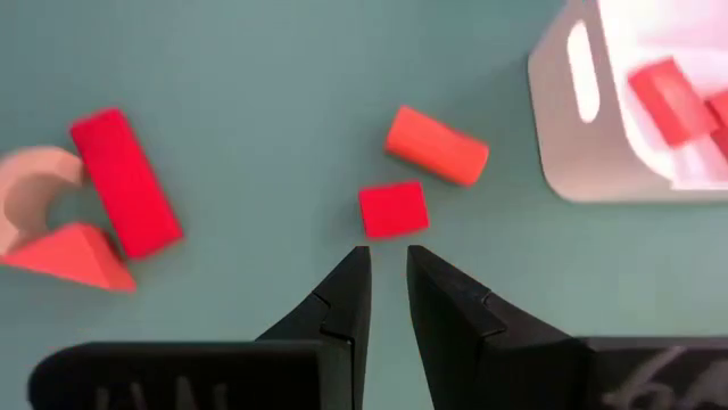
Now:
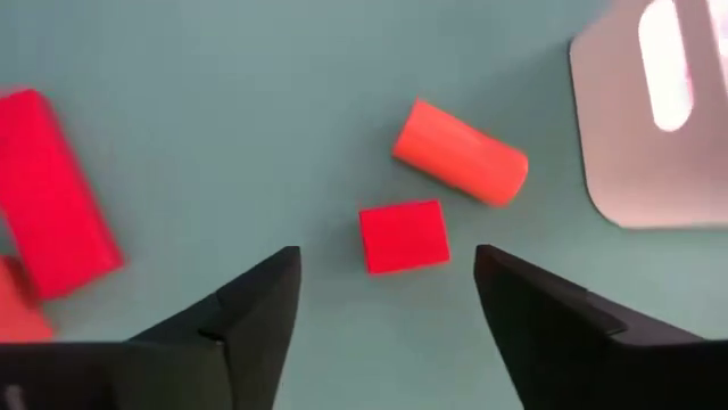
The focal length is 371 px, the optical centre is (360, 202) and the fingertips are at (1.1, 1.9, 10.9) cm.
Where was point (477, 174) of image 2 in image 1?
[448, 160]
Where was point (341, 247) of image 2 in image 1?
[346, 219]
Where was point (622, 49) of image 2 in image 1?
[559, 63]
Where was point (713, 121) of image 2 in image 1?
[611, 114]
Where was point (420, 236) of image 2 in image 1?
[405, 210]
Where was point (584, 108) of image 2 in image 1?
[538, 108]
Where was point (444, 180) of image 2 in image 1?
[424, 167]
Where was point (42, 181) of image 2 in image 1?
[126, 176]
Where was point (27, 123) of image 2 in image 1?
[115, 133]
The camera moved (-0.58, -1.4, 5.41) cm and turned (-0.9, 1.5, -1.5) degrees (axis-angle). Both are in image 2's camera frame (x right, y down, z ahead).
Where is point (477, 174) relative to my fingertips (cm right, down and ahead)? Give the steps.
In image 1: (448, 160)
Lens distortion: small
Without the rotation = (448, 160) rotated by (0.9, -1.5, 1.5) degrees = (439, 157)
Disparity in x = 439 − 477 = -38 px
Pixels from centre = 439 − 360 = 79 px
Depth = (focal length × move right − pixels from centre × move ahead) / disparity = (371 × (-0.58) − 79 × 5.41) / (-38) = (-215.18 − 427.39) / (-38) = -642.57 / (-38) = 16.9 cm
Right of the camera = (x − centre x) × depth / focal length = (477 − 360) × 16.9 / 371 = 5.3 cm
Down from the camera = (y − centre y) × depth / focal length = (174 − 202) × 16.9 / 371 = -1.3 cm
Offset = (right, down, depth) − fingertips = (5.3, -1.3, 16.9) − (1.1, 1.9, 10.9) = (4.2, -3.2, 6.0) cm
Is that point where the fingertips would close? no
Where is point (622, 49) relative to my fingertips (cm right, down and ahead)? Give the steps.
In image 1: (559, 63)
Lens distortion: small
Without the rotation = (559, 63) rotated by (0.9, -1.5, 1.5) degrees = (551, 63)
Disparity in x = 551 − 622 = -71 px
Pixels from centre = 551 − 360 = 191 px
Depth = (focal length × move right − pixels from centre × move ahead) / disparity = (371 × (-0.58) − 191 × 5.41) / (-71) = (-215.18 − 1033.31) / (-71) = -1248.49 / (-71) = 17.6 cm
Right of the camera ≈ 12.7 cm
Down from the camera ≈ -7.3 cm
Offset = (right, down, depth) − fingertips = (12.7, -7.3, 17.6) − (1.1, 1.9, 10.9) = (11.6, -9.2, 6.7) cm
Is that point where the fingertips would close? no
